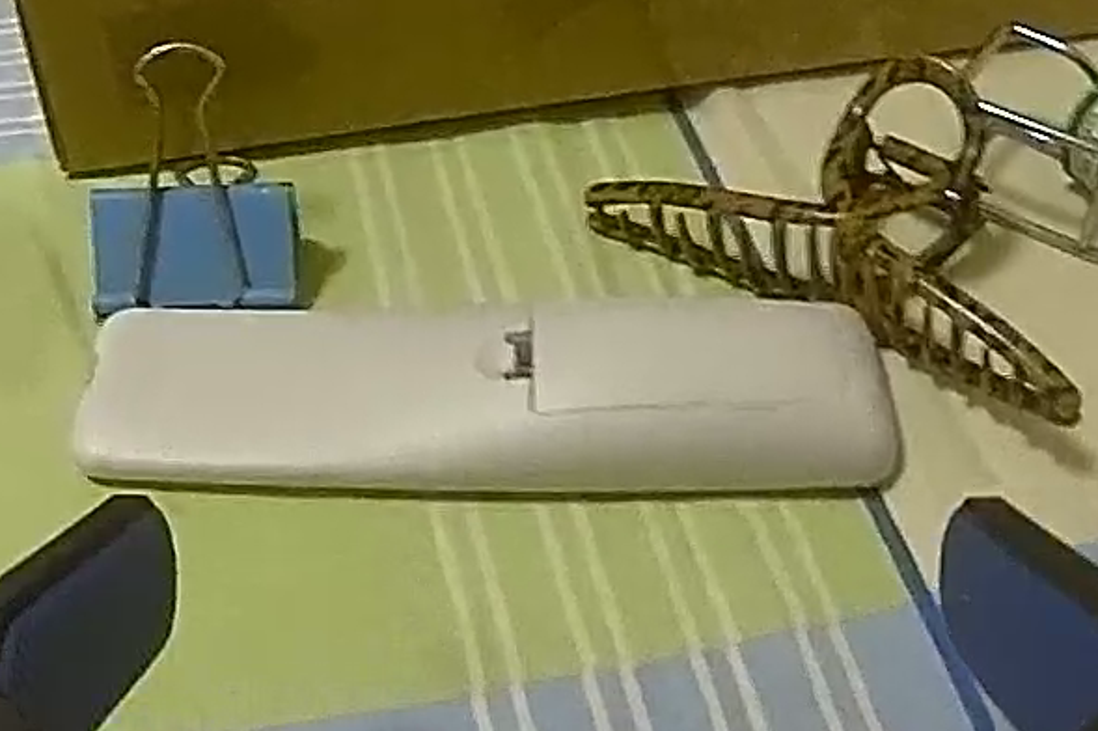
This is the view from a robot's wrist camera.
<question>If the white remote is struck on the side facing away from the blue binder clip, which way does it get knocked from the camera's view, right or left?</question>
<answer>left</answer>
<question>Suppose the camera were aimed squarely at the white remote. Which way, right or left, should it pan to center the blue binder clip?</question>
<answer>left</answer>
